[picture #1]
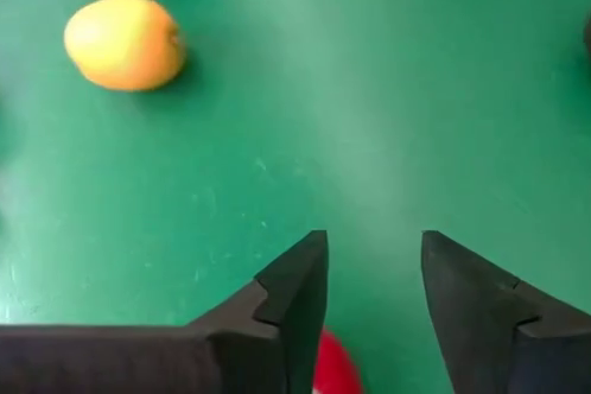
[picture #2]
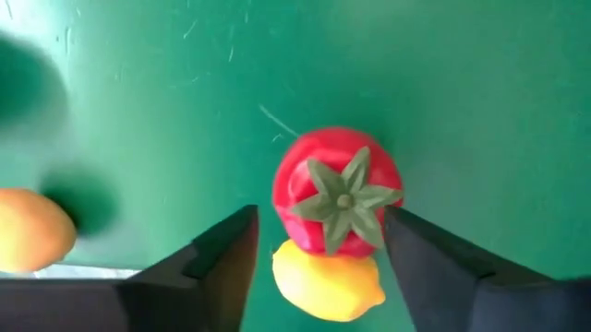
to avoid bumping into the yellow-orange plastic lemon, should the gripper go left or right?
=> right
